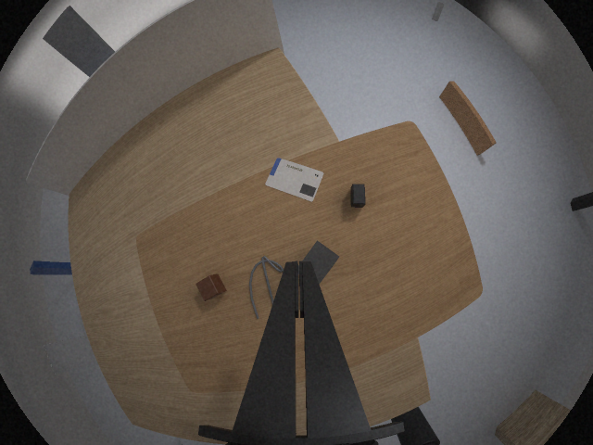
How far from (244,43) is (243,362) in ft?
2.238

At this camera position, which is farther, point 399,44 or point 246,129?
point 399,44

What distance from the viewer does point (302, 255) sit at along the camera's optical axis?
1.047ft

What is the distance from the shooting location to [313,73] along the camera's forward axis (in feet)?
4.143

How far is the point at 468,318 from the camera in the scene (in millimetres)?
901

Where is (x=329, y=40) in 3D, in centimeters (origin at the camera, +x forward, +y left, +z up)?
(131.6, -29.1, 161.1)

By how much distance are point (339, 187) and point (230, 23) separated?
438 millimetres

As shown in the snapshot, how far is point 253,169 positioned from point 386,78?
150.8 cm

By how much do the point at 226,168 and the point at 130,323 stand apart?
43.6 centimetres

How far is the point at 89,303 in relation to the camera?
36.8 cm

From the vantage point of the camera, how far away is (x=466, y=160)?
104.3cm

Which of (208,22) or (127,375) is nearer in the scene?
(208,22)

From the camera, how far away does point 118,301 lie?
0.354m

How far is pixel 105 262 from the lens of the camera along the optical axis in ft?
1.226

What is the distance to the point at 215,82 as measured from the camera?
0.403m

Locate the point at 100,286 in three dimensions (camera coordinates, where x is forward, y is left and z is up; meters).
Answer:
(0.368, 0.539, -0.175)

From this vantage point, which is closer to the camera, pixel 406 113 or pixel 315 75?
pixel 406 113
